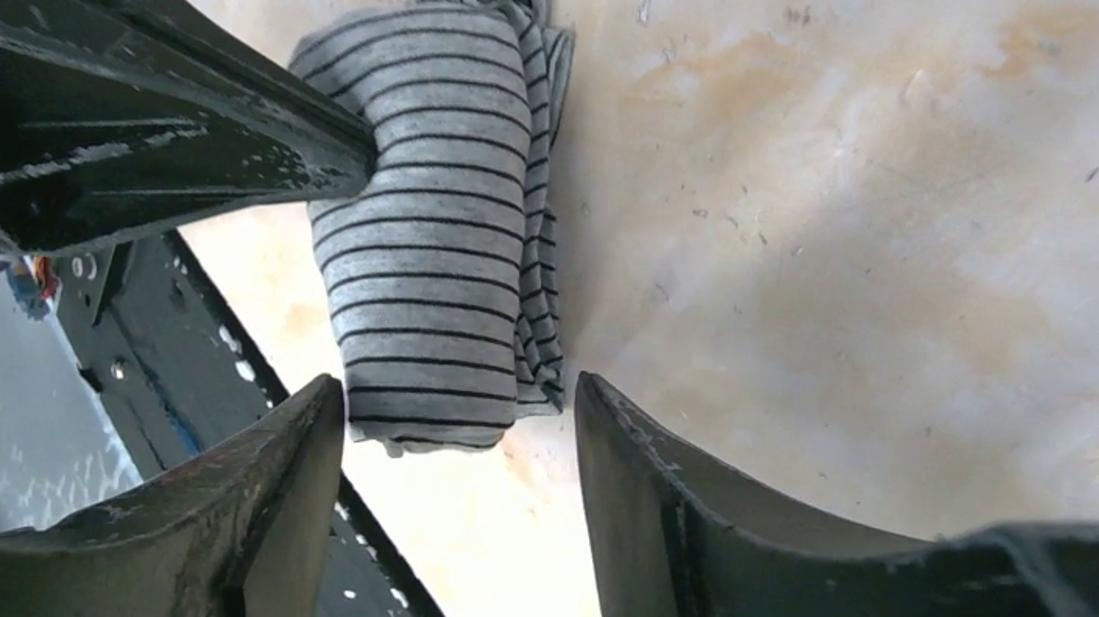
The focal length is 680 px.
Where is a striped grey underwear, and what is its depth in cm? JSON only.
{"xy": [448, 64], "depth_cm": 14.8}
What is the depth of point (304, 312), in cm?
24.3
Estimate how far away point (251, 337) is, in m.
0.27
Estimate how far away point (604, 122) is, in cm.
16.0
